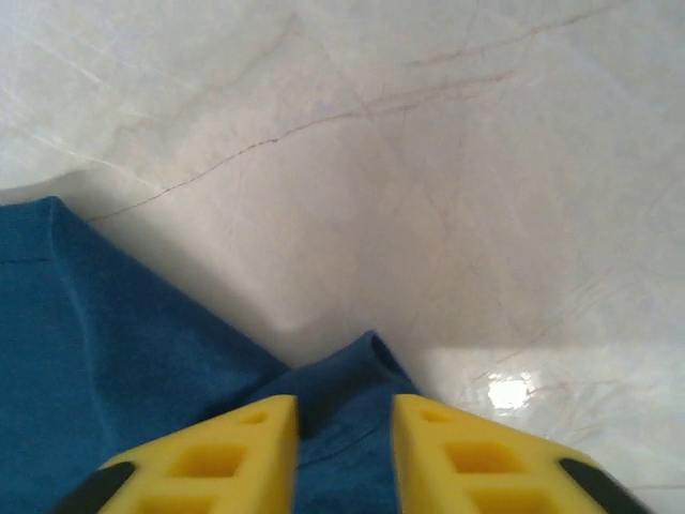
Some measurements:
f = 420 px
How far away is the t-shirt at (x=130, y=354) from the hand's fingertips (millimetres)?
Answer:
That's about 60 mm.
